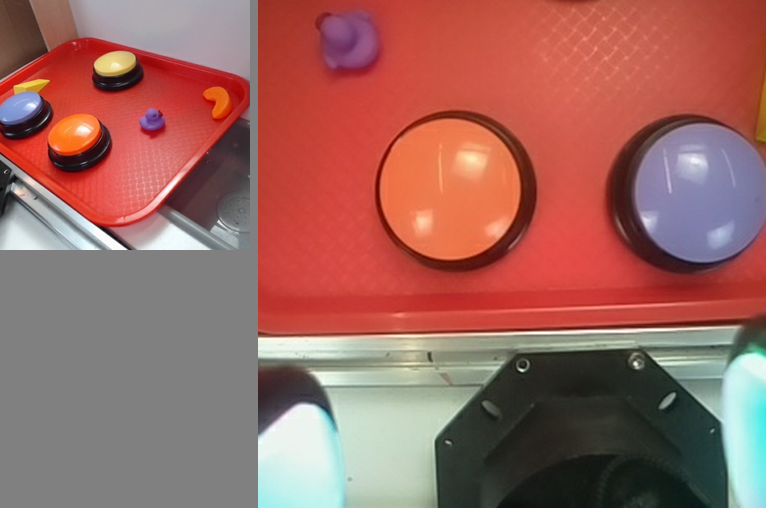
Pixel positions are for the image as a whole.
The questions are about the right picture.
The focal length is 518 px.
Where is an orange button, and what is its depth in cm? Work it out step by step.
Location: (454, 187)
Edge pixels: (377, 190), (535, 190)
Size in pixels = 535 - 377 = 158 px
True size ≈ 7.8 cm
Depth = focal length · true size / size in pixels = 518 · 7.8 / 158 = 25.6 cm
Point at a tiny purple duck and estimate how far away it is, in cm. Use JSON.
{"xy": [350, 41], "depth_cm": 27.0}
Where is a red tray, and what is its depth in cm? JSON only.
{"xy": [578, 293], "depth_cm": 28.4}
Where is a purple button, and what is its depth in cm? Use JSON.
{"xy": [691, 189], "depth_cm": 25.7}
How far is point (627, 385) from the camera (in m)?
0.257
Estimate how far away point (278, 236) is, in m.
0.282
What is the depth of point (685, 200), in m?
0.257
